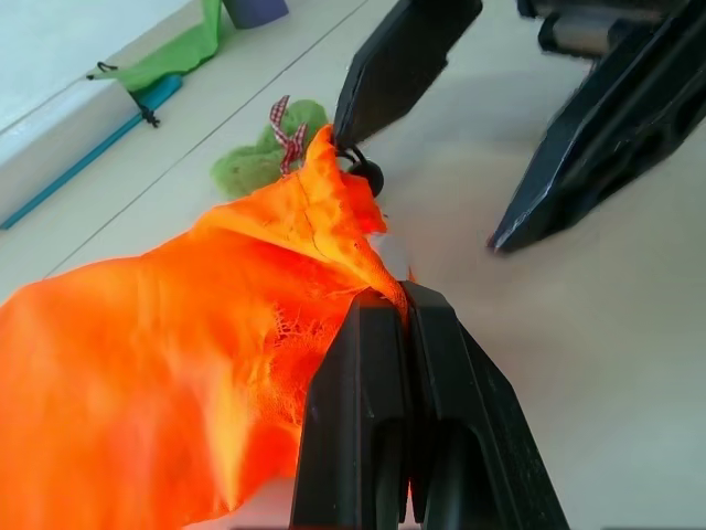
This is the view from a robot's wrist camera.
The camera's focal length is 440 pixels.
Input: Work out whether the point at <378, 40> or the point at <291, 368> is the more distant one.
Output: the point at <378, 40>
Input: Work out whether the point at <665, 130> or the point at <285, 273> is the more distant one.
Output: the point at <285, 273>
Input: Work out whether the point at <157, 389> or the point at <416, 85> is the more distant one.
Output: the point at <416, 85>
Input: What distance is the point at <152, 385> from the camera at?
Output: 12.8 centimetres
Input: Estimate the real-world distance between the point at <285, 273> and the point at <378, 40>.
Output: 8.2 centimetres
